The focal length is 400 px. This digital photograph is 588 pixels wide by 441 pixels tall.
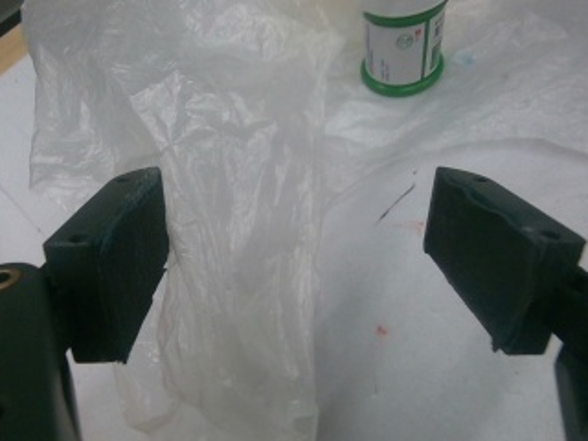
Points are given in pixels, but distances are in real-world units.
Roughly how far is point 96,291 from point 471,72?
18.7cm

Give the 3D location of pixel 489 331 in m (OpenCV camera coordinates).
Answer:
(0.043, 0.024, 0.088)

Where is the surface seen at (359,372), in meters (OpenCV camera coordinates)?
(0.022, 0.051, 0.135)

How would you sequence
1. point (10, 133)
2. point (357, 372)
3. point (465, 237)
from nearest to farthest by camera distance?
point (465, 237) < point (357, 372) < point (10, 133)

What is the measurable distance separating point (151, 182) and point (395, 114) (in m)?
0.127

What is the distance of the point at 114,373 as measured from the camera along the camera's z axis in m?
0.151

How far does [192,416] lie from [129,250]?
77 mm

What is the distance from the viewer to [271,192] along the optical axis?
0.174m

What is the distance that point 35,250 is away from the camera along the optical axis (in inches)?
7.45

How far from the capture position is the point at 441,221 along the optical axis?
104 mm

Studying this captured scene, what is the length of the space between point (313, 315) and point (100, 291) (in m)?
0.089

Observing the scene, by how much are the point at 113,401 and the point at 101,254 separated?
4.01 inches

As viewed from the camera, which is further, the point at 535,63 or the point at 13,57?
the point at 13,57

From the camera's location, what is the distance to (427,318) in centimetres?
14.0

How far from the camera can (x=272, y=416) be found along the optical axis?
12.5cm

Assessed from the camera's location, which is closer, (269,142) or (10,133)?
(269,142)

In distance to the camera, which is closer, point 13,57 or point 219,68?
point 219,68

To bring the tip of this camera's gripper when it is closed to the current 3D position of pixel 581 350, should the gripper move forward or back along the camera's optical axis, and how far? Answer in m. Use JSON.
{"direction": "back", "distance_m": 0.039}

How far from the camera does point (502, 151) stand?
0.166 meters

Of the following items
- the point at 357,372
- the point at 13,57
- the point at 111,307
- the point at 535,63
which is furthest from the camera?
the point at 13,57

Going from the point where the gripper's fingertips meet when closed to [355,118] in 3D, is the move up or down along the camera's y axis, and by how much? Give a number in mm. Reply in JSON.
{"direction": "up", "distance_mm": 44}

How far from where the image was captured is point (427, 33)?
168mm

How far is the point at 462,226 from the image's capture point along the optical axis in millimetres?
96

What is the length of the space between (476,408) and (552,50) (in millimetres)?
162

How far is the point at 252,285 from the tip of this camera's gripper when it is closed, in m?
0.056

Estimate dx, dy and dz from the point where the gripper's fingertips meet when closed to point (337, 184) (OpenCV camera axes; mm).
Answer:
(18, -11, 66)

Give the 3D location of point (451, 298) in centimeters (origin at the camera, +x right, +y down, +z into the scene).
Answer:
(5.5, 2.7, 14.1)
